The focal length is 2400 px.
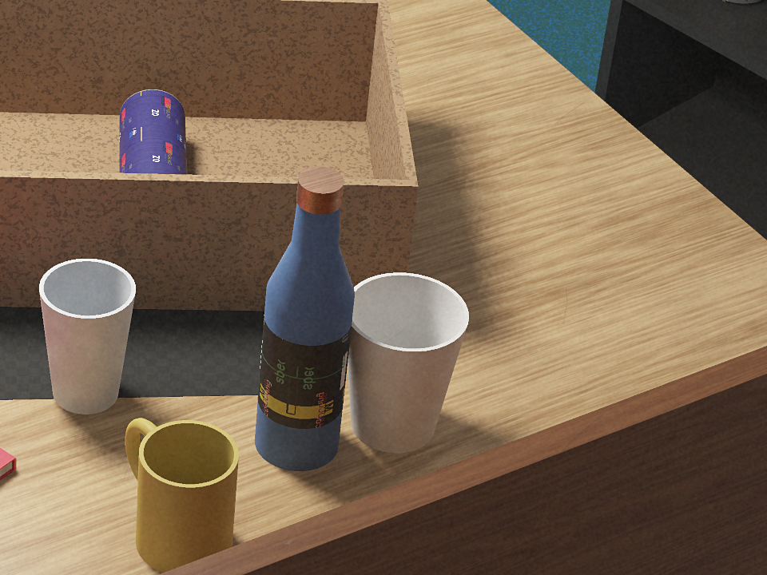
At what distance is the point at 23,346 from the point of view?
1.76 m

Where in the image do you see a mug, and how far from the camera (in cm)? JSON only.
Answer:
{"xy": [179, 509], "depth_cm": 155.8}

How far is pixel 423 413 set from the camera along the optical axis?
1.69 metres

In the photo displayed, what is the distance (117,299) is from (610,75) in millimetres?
1487

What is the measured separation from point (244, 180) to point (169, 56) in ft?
0.85

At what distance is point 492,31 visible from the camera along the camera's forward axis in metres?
2.17

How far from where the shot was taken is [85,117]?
2.00 metres

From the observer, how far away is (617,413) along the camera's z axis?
1.36 meters

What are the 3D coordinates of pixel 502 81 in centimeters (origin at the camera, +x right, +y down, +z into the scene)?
(10.4, -18.0, 210.2)

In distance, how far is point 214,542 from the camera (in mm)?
1587

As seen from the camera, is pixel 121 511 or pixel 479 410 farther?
pixel 479 410

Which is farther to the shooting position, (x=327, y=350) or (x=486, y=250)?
(x=486, y=250)

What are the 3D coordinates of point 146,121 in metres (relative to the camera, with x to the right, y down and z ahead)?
(-0.188, -0.132, 1.908)

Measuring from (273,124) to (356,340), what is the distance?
1.334 feet

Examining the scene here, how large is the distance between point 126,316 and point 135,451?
99 mm

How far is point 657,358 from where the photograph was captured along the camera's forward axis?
182.1 cm

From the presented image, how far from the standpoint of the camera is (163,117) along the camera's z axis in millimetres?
1915

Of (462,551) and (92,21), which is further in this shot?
(92,21)
